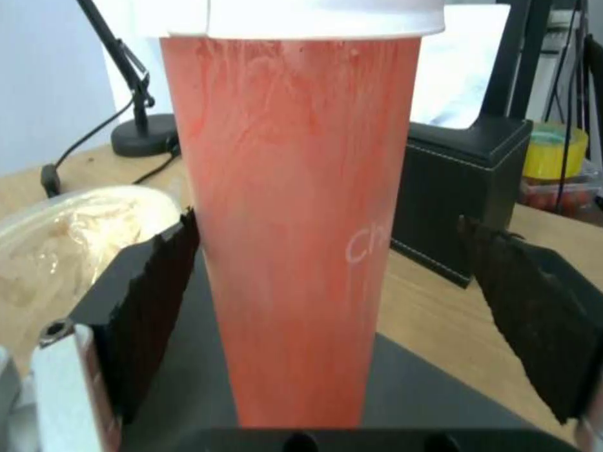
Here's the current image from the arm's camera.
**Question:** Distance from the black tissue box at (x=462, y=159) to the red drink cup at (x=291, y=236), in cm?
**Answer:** About 21.1 centimeters

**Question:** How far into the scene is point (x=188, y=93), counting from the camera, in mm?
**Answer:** About 90 millimeters

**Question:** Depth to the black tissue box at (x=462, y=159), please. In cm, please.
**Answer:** About 25.2 centimeters

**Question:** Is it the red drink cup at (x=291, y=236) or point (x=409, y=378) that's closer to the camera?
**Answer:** The red drink cup at (x=291, y=236)

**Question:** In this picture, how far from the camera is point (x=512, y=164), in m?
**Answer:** About 0.278 meters

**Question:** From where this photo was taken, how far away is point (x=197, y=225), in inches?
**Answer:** About 4.6 inches

